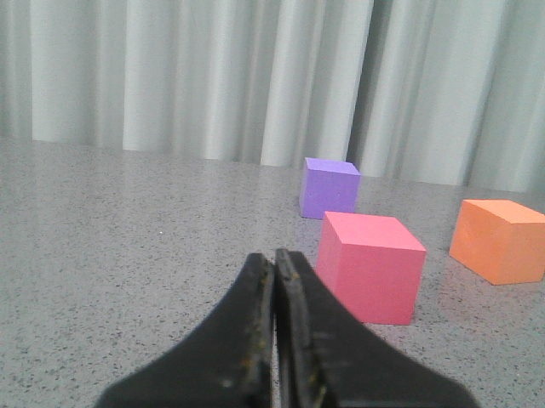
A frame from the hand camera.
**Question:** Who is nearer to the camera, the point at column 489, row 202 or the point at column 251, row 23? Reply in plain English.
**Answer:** The point at column 489, row 202 is closer.

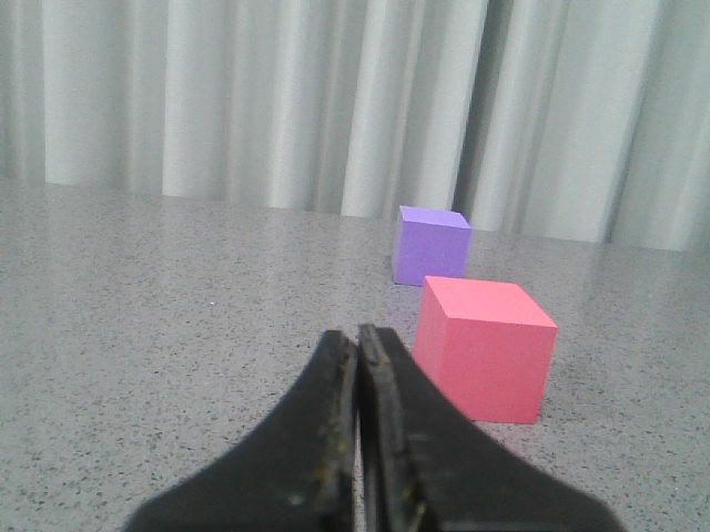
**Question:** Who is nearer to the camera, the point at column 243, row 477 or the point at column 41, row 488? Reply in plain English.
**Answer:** The point at column 243, row 477 is closer.

